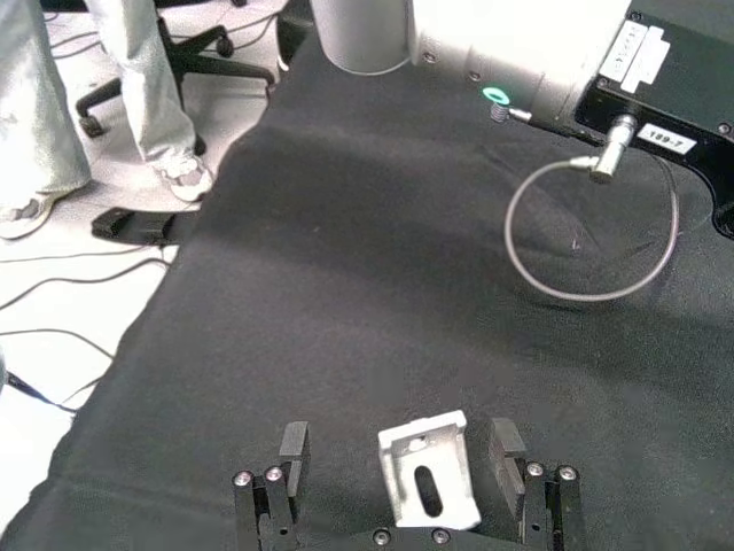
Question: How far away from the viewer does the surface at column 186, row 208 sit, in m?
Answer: 1.253 m

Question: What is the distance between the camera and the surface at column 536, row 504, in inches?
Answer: 4.8 in

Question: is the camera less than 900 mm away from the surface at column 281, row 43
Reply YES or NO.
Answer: NO

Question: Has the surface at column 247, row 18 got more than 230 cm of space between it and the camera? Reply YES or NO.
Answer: NO

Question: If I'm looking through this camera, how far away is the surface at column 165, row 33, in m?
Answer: 1.395 m

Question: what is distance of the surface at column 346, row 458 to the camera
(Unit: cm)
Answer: 21.1 cm

